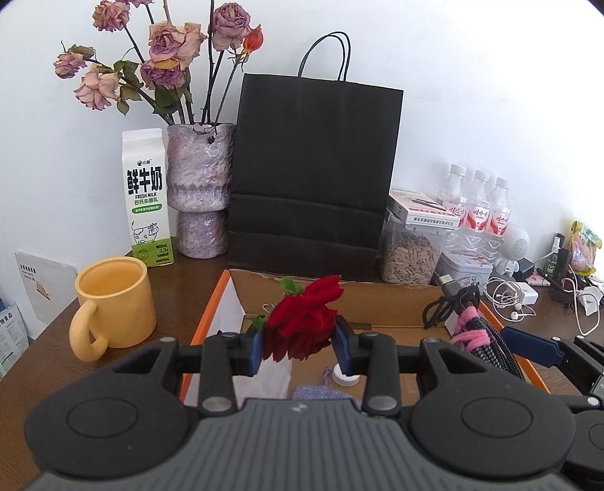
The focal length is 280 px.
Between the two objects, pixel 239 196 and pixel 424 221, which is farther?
pixel 239 196

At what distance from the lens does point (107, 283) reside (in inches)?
11.82

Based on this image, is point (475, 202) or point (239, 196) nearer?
point (239, 196)

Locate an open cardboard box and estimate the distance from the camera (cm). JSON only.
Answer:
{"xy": [384, 303], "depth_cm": 35.2}

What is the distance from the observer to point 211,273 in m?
0.456

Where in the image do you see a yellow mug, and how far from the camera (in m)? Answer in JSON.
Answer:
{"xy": [114, 302], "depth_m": 0.246}

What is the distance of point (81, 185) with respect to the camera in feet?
1.831

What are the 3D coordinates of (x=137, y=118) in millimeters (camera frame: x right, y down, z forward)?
(-357, -293, 491)

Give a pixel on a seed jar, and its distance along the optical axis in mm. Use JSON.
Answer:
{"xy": [410, 256], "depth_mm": 460}

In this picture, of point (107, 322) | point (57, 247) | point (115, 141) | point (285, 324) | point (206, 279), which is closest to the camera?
point (285, 324)

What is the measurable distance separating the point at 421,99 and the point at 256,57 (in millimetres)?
327

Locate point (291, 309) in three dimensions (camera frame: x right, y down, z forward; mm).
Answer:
(-4, 27, 130)

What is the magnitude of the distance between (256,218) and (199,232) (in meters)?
0.110

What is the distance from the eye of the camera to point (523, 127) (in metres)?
0.445

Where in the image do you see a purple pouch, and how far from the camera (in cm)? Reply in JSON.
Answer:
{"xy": [320, 392], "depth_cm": 25.1}

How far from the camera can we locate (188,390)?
0.176 meters

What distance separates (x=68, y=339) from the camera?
257 millimetres

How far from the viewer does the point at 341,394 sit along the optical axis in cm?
25.6

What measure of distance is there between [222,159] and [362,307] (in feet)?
1.033

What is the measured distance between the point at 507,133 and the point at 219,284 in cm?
64.0

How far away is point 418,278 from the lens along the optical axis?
478mm
